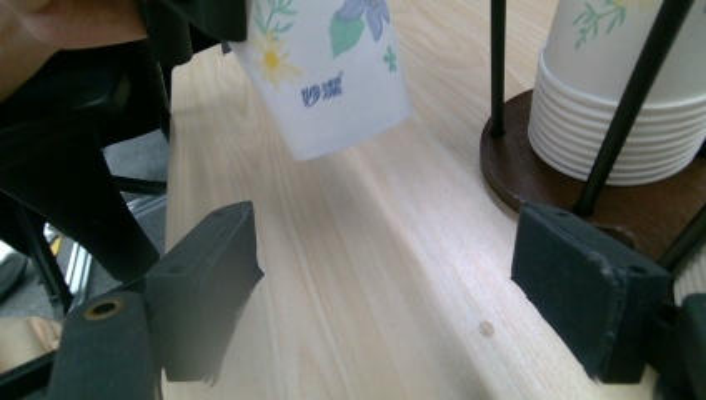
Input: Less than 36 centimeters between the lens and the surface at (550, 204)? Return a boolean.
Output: True
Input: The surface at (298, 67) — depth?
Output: 12.2 centimeters.
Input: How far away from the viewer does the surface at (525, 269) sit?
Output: 9.6 centimeters.
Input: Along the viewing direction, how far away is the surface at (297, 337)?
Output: 17.4 centimeters.
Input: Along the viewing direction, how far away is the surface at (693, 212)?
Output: 15.0 centimeters.
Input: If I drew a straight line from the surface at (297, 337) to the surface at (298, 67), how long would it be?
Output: 12.3 centimeters.
